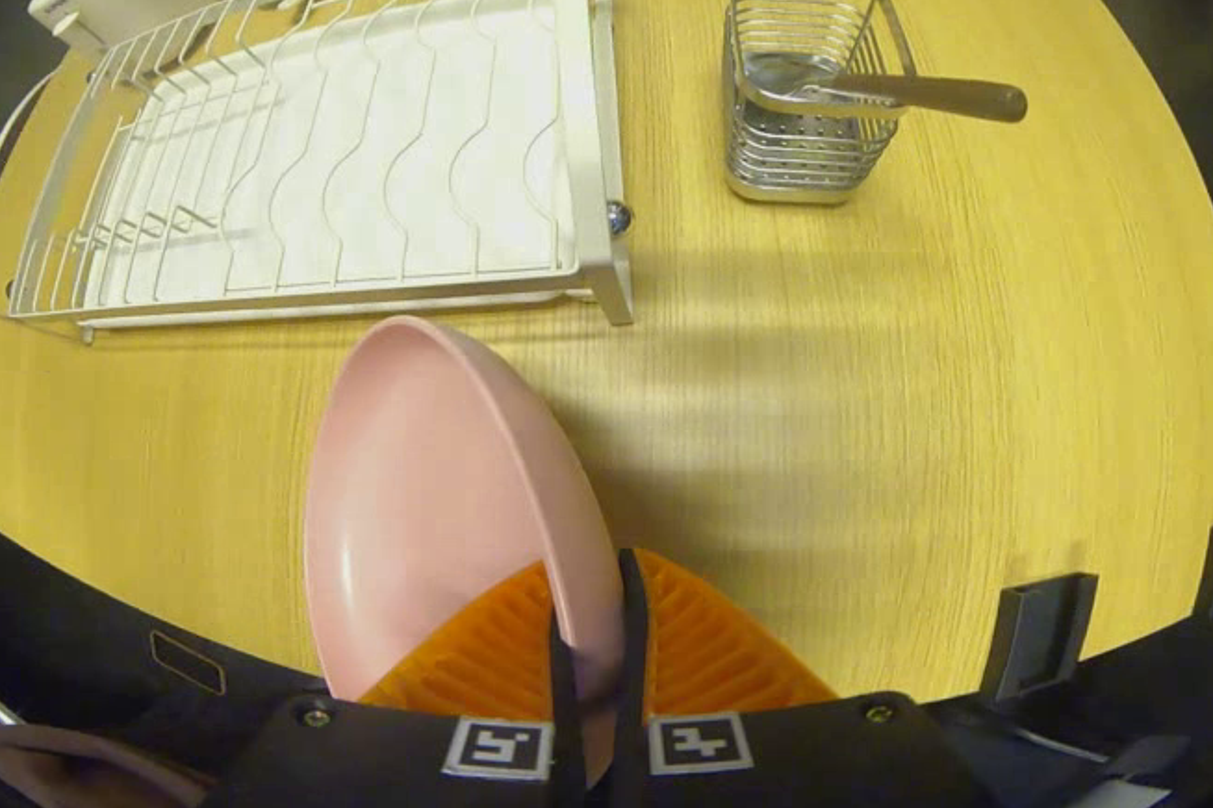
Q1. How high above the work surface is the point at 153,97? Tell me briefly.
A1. Its height is 2.8 cm.

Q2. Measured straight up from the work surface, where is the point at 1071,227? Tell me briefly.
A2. Its height is 0.0 cm.

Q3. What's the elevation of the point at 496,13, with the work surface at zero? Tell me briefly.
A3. Its height is 1.7 cm.

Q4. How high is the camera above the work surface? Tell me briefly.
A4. It's 26.5 cm up.

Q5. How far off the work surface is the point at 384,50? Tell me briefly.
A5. It's 1.8 cm up.

